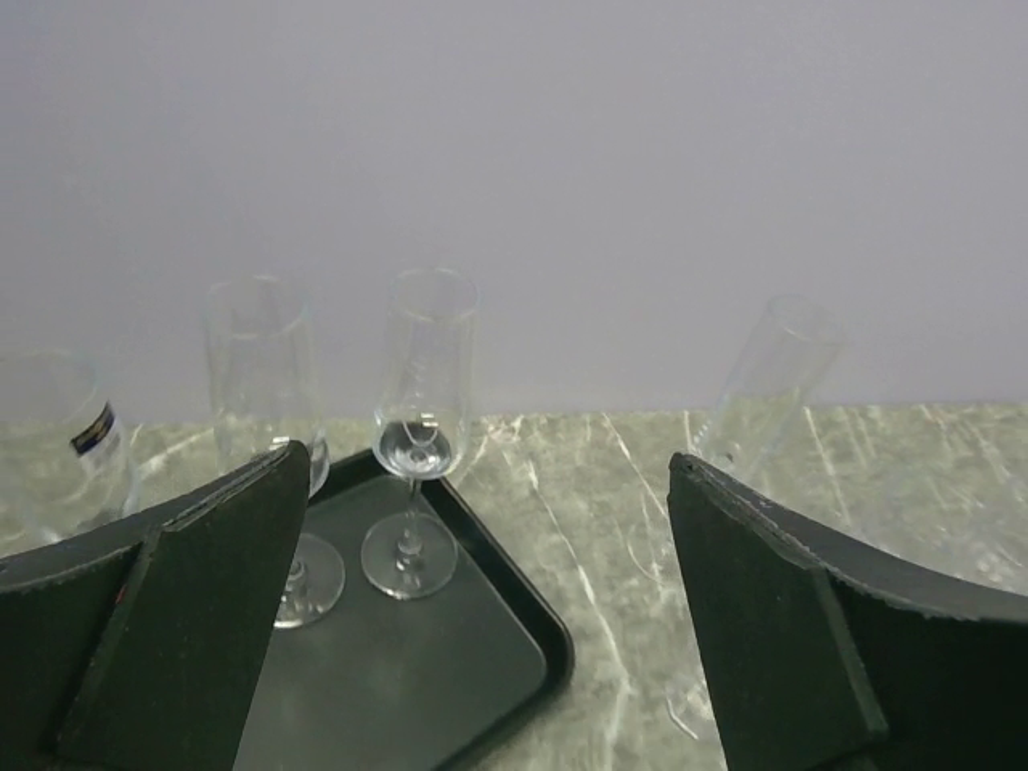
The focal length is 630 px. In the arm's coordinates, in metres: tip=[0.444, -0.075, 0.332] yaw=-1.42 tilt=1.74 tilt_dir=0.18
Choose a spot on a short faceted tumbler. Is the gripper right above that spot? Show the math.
Short faceted tumbler: pixel (66, 456)
Going straight down, the gripper lands: below the image
Gap right in the image ≈ -0.167 m
Gap up in the image ≈ 0.075 m
Image right, in the arm's axes = (cos(yaw), sin(yaw)) = (cos(-1.42), sin(-1.42)) = (0.150, -0.989)
Image up, in the arm's axes = (-sin(yaw), cos(yaw)) = (0.989, 0.150)
Move = gap right * image right + gap up * image up = -0.167 * (0.150, -0.989) + 0.075 * (0.989, 0.150) = (0.049, 0.176) m
Goal = tip + move = (0.444, -0.075) + (0.049, 0.176) = (0.493, 0.101) m
Distance to move = sqrt(0.049^2 + 0.176^2) = 0.183 m
Lined up (within 0.02 m)? 0.183 >= 0.02, so no
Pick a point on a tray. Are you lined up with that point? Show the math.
Tray: pixel (391, 683)
Going straight down, the gripper lands: below the image
Gap right in the image ≈ -0.023 m
Gap up in the image ≈ 0.082 m
Image right, in the arm's axes = (cos(yaw), sin(yaw)) = (cos(-1.42), sin(-1.42)) = (0.150, -0.989)
Image up, in the arm's axes = (-sin(yaw), cos(yaw)) = (0.989, 0.150)
Move = gap right * image right + gap up * image up = -0.023 * (0.150, -0.989) + 0.082 * (0.989, 0.150) = (0.078, 0.035) m
Goal = tip + move = (0.444, -0.075) + (0.078, 0.035) = (0.522, -0.040) m
Distance to move = sqrt(0.078^2 + 0.035^2) = 0.085 m
Lined up (within 0.02 m)? 0.085 >= 0.02, so no
